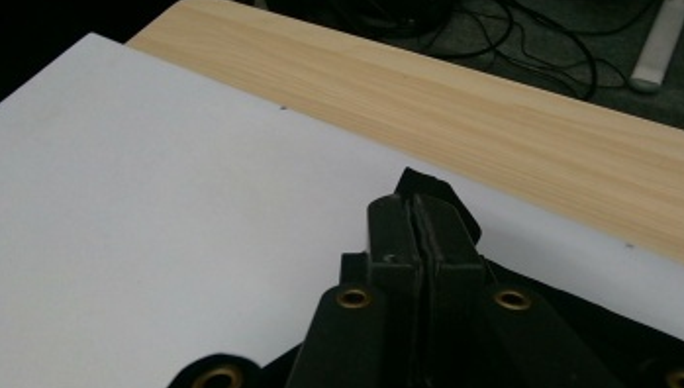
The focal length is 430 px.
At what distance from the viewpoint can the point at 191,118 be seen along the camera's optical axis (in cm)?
27.7

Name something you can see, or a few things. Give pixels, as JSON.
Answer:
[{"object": "bare light wooden table strip", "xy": [577, 100]}]

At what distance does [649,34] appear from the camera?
110.6 centimetres

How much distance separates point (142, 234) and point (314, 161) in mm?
100

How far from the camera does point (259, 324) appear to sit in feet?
0.64

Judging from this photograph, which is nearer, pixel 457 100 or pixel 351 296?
pixel 351 296

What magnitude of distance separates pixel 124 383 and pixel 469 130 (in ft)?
0.73

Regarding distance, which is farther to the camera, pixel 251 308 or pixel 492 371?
pixel 251 308

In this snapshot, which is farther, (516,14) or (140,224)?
(516,14)

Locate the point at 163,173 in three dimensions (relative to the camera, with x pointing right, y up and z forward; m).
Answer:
(-0.104, 0.012, 0.255)

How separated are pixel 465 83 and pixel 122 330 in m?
0.24

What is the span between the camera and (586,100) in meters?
1.06

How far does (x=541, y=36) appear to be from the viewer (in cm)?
120.3

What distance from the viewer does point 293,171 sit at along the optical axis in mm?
238

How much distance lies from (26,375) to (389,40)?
1259mm

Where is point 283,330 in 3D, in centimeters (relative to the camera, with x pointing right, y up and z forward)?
(-2.6, -6.1, 19.0)

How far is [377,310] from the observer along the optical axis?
0.07 m

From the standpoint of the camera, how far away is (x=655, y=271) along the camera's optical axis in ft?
0.57
